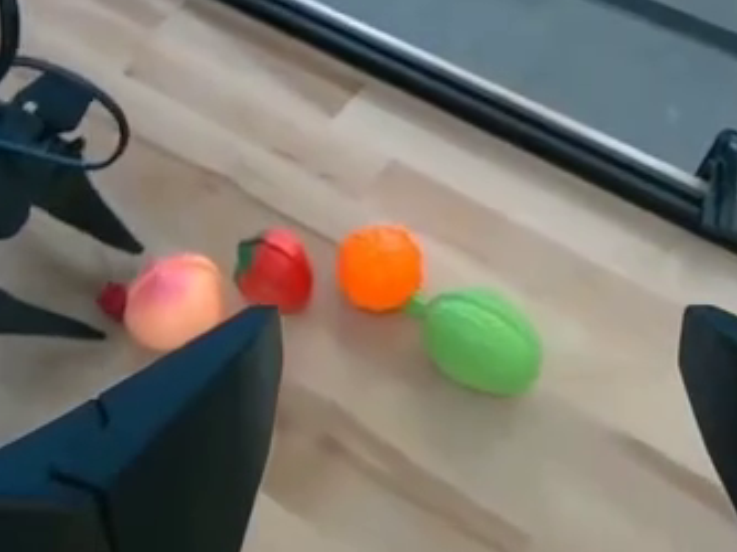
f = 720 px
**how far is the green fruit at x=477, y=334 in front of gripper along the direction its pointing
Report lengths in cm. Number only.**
24.4

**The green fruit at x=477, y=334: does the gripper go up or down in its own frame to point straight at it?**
down

